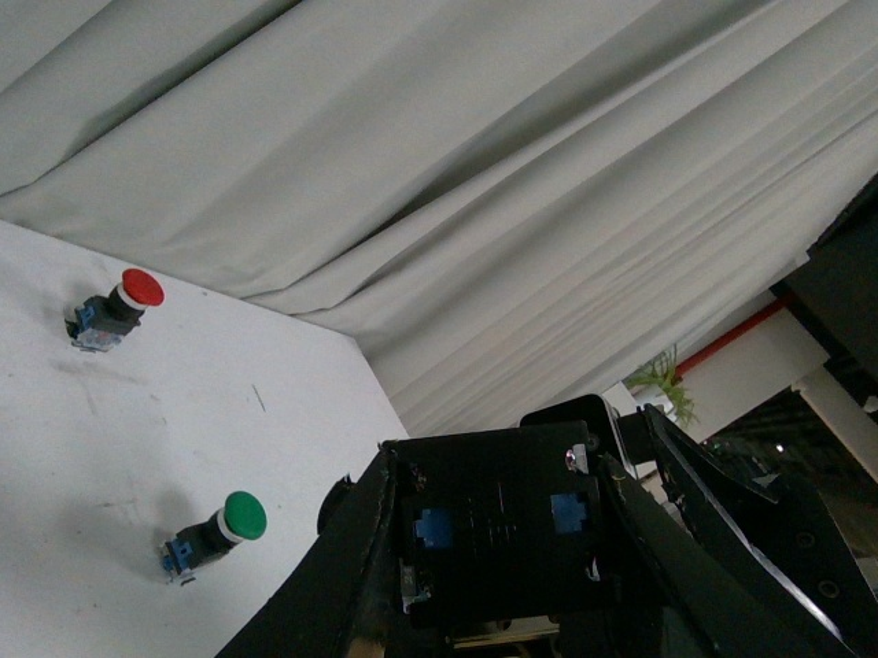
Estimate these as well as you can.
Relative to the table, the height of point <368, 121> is 29.2 cm.
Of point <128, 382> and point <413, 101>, point <413, 101> is higher.
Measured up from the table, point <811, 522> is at 36.7 cm.
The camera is 34.0 cm above the table.
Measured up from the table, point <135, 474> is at 0.0 cm.
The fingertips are 31.4 cm off the table.
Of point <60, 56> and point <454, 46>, point <60, 56> is lower.
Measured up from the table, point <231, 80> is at 23.5 cm.
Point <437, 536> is 30.4 cm above the table.
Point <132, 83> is 18.3 cm above the table.
